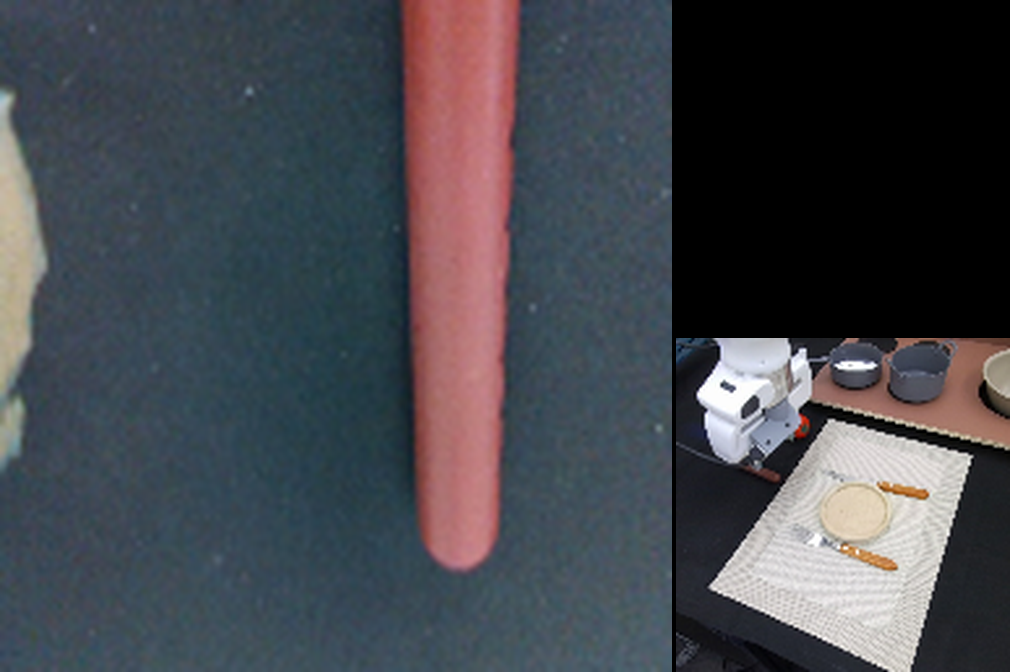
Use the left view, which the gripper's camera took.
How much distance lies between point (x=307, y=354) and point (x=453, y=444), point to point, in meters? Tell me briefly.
It's about 0.035 m.

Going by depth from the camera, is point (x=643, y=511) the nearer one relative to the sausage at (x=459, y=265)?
No

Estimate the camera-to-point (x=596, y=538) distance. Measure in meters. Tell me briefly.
About 0.162 m from the camera.

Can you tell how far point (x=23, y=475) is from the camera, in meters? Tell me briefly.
Its depth is about 0.154 m.

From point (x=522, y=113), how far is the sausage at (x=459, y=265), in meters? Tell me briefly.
I'd say 0.026 m.

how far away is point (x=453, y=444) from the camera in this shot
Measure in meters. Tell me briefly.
That's 0.133 m.

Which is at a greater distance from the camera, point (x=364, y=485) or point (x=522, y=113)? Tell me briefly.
Point (x=364, y=485) is further away.

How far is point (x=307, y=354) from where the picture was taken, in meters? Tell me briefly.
Close to 0.142 m.

